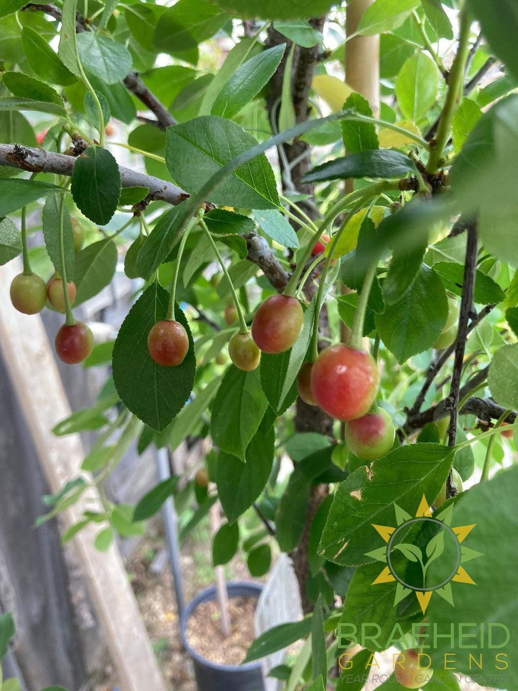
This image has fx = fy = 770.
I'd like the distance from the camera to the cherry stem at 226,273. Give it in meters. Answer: Around 0.261 meters
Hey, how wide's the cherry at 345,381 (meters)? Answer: Around 0.018 meters
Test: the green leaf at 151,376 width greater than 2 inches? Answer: No
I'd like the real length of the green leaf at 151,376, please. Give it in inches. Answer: Around 1.9 inches
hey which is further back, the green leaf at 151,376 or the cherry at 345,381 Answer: The green leaf
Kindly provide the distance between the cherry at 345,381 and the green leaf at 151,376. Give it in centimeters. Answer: Around 8.1 centimeters
